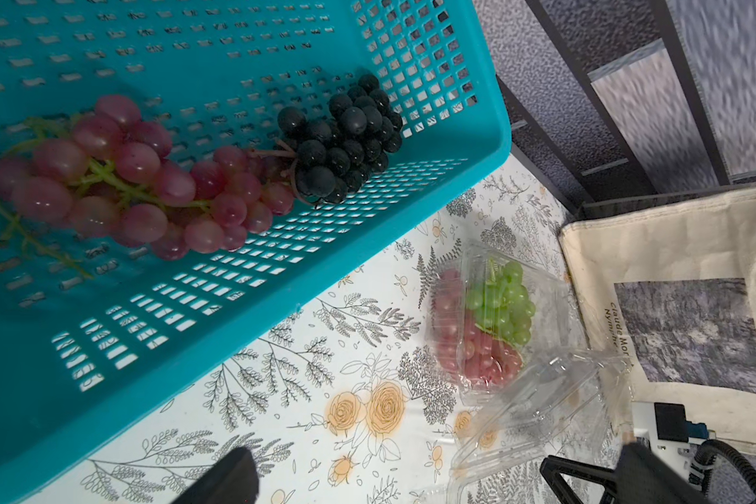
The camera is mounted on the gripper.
- Measure the sideways offset of the teal basket at pixel x=225, y=20 from the jaws. Answer in a sentence.
- My estimate is 0.14 meters to the left.
- How far ahead of the fingertips is the teal basket at pixel x=225, y=20, measured along the gripper's pointing direction? Tell me briefly.
- 0.23 meters.
- What vertical jog, in the end effector's frame, puts the fingertips in line with the teal basket at pixel x=225, y=20? Answer in a sentence.
- Nudge it 0.10 meters up.
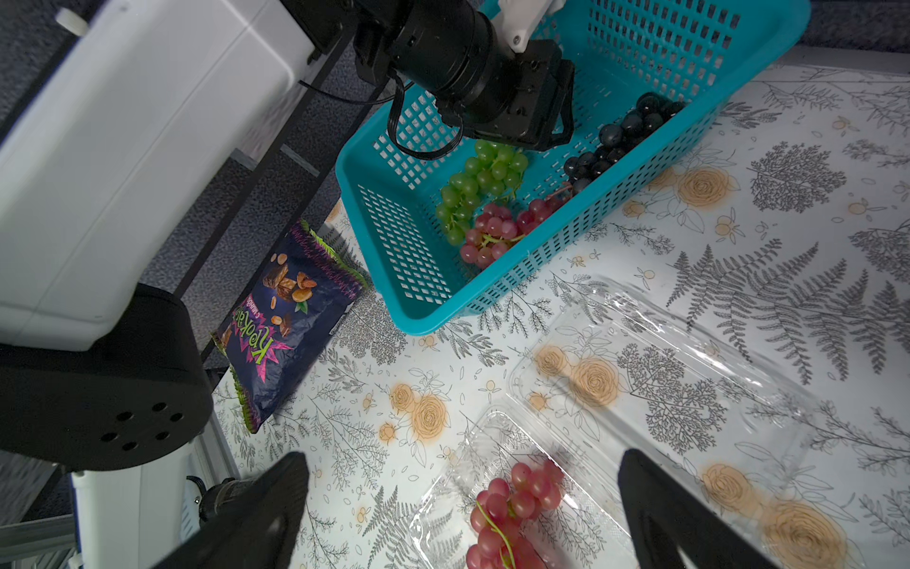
- Measure the sideways offset of the teal basket at pixel x=687, y=50 from the jaws. Answer in a sentence.
- My estimate is 0.20 meters to the right.
- How far ahead of the fingertips is the container at pixel x=627, y=380, measured along the gripper's pointing direction? Tell me briefly.
- 0.15 meters.
- What vertical jog, in the end effector's frame, puts the fingertips in line with the teal basket at pixel x=687, y=50? Answer in a sentence.
- Nudge it 0.14 meters up.
